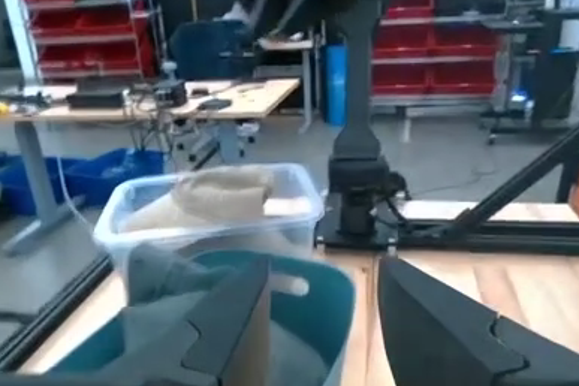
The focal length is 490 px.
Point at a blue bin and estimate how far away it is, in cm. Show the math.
Pixel: (123, 163)
Edges: (72, 194), (157, 151)
Span in the image = √((157 − 72)² + (194 − 151)²) = 95 px
Real span ≈ 61.6 cm
Distance = focal length × real span ÷ span in the image = 490 × 61.6 ÷ 95 = 317.7 cm
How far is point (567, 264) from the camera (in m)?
0.678
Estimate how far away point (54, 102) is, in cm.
235.0
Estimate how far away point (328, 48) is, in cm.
409.8
